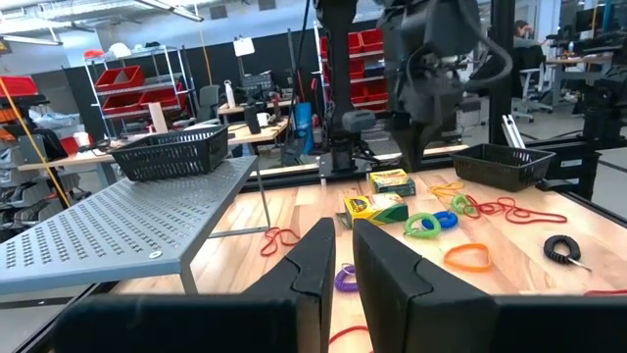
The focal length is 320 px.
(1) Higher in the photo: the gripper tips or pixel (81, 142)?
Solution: pixel (81, 142)
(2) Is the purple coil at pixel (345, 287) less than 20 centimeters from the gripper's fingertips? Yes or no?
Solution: no
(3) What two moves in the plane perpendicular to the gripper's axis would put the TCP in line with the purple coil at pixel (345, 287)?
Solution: right 2.5 centimeters; down 20.3 centimeters
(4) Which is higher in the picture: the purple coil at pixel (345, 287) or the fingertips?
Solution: the fingertips
